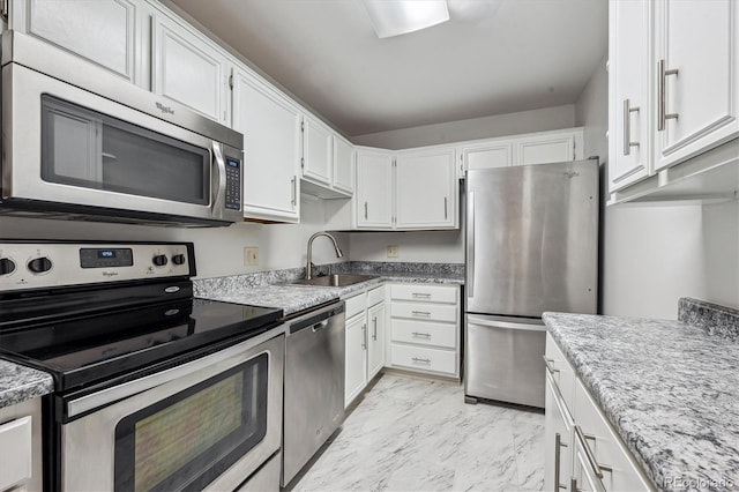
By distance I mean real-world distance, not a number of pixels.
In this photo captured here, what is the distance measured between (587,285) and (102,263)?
8.38ft

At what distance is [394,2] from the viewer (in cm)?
151

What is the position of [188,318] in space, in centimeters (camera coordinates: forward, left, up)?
(119, 67, -27)

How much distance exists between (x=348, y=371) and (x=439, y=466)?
2.48 feet

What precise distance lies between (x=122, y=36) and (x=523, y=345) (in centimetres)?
262

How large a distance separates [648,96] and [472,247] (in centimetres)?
155

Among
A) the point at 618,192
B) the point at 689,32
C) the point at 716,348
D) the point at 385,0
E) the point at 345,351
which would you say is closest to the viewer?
the point at 689,32

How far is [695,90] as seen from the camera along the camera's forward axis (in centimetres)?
62

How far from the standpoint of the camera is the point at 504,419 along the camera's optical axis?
84.4 inches

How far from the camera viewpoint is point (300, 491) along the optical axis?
1.50 meters

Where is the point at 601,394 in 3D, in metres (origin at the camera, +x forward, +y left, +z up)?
(0.62, -0.45, -0.29)

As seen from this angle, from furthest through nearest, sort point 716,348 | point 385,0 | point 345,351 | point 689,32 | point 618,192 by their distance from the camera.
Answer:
point 345,351 → point 385,0 → point 618,192 → point 716,348 → point 689,32

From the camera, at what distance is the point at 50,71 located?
85cm

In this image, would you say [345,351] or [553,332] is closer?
[553,332]

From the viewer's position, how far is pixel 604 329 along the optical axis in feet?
3.47

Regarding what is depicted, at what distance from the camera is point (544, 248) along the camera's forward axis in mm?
2141

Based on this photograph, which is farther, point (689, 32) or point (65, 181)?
point (65, 181)

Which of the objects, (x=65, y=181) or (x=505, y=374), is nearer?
(x=65, y=181)

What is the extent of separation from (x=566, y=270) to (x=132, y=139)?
93.4 inches

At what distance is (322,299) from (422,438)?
1067mm

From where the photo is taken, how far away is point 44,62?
0.84m

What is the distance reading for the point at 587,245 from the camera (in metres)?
2.05

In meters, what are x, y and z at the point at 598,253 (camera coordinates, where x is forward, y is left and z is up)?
(2.10, -1.50, -0.05)
